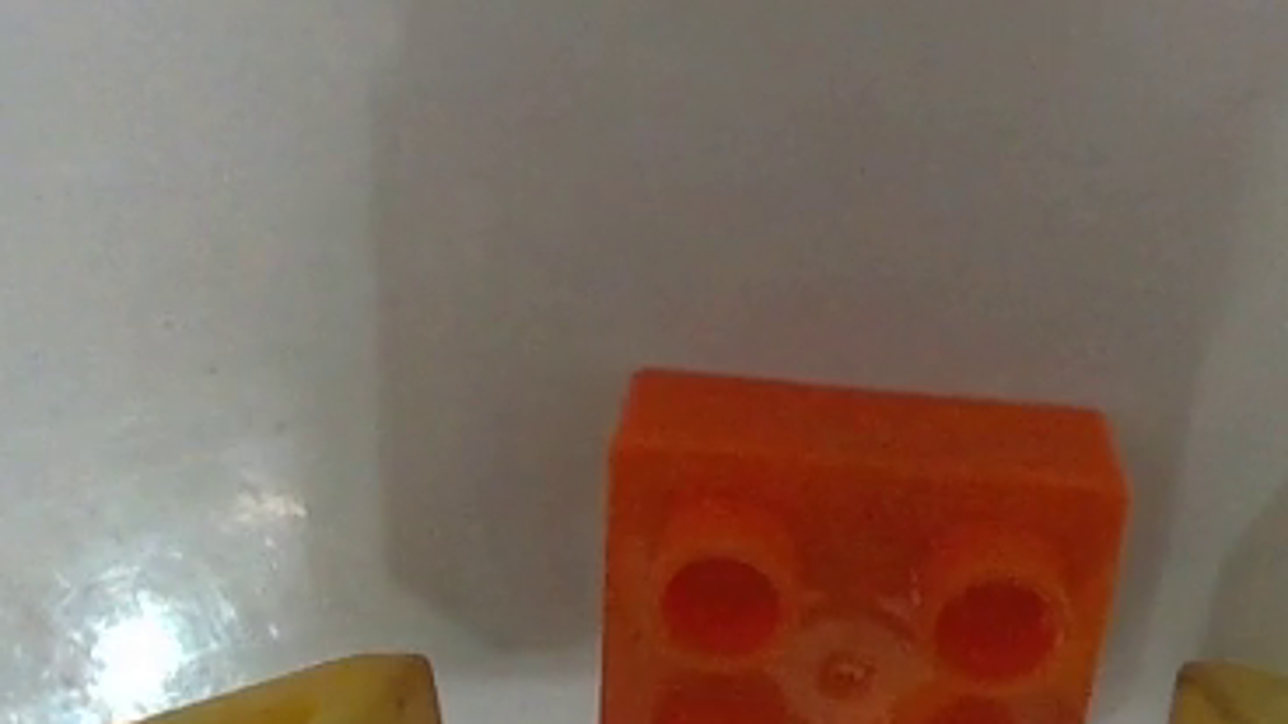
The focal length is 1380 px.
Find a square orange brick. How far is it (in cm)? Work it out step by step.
Position in the image: (862, 624)
Edges: (603, 614), (1098, 659)
Span in pixels = sqrt((1098 - 603)**2 + (659 - 614)**2) = 497 px
Real span ~ 3.1 cm
Depth = focal length * real span / span in pixels = 1380 * 3.1 / 497 = 8.6 cm
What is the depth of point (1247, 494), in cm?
9.1
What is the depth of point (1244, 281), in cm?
8.6
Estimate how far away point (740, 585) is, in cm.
8.3
